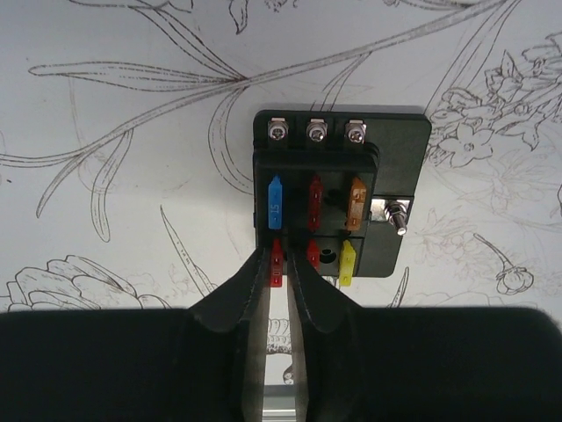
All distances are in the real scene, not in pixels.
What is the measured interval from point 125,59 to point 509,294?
22.4cm

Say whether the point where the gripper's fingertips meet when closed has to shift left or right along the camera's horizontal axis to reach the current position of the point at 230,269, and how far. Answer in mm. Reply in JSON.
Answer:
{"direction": "left", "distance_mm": 21}

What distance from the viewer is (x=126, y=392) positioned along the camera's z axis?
3.0 centimetres

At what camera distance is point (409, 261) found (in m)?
0.180

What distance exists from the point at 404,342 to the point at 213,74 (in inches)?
4.84

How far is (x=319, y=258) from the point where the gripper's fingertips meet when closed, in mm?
23

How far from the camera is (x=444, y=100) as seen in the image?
13.4cm

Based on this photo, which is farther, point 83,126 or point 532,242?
point 532,242

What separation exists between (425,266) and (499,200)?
0.048 meters

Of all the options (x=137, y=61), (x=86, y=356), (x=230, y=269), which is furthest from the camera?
(x=230, y=269)

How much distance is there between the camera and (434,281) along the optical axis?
0.616 ft

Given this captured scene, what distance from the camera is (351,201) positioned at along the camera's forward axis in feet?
0.431

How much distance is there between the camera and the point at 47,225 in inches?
6.79

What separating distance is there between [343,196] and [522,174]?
3.31 inches

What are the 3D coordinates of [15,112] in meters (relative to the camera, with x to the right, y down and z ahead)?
(-0.110, -0.041, 0.140)

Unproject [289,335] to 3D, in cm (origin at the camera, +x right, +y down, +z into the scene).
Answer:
(0.5, 7.8, 21.6)

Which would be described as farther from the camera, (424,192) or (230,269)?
(230,269)

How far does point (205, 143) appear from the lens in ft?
0.479

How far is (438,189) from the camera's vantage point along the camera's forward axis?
0.511 feet

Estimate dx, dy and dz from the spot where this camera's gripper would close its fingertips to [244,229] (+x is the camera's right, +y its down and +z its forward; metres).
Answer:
(-0.012, -0.010, 0.021)

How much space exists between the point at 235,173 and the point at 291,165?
0.114ft

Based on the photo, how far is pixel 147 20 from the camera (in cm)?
12.1

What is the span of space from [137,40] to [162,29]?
0.010 meters

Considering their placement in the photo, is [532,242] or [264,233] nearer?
[264,233]

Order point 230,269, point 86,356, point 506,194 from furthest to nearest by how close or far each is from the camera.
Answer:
point 230,269, point 506,194, point 86,356

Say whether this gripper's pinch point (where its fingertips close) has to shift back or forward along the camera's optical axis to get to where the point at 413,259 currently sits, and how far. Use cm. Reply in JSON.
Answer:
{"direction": "forward", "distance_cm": 3.0}

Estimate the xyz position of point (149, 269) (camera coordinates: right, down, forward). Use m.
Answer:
(-0.072, 0.031, 0.187)
